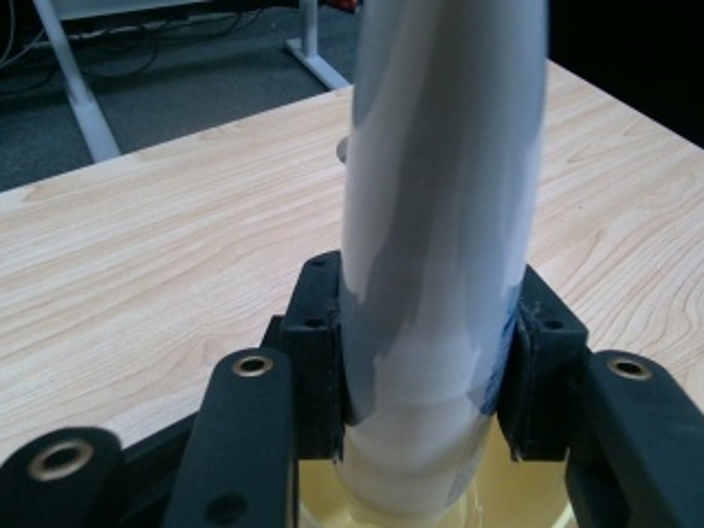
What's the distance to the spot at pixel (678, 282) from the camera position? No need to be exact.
0.30 m

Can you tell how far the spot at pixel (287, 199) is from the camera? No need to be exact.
0.32 m

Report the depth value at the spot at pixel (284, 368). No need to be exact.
0.07 m

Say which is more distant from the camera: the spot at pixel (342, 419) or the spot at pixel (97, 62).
the spot at pixel (97, 62)

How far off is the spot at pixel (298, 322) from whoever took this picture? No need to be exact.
0.08 m

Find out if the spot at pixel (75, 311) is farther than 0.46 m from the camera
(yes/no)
no

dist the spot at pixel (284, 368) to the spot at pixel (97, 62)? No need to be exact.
1.86 m

